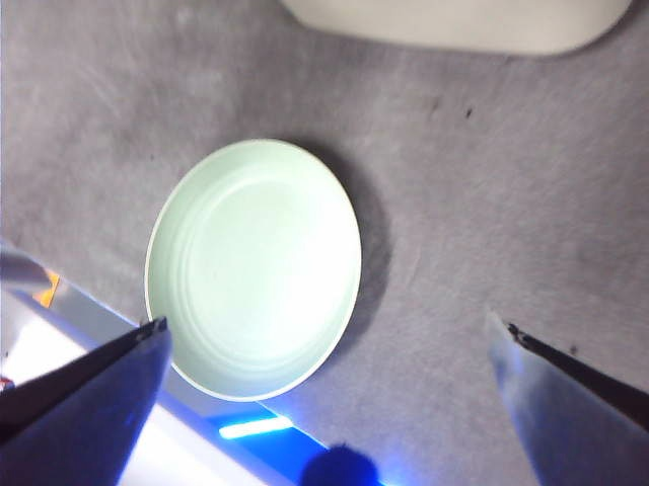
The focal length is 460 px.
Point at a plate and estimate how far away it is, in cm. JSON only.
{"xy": [255, 267], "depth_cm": 36.5}
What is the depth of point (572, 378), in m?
0.10
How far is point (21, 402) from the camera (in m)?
0.08
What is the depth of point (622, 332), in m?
0.26
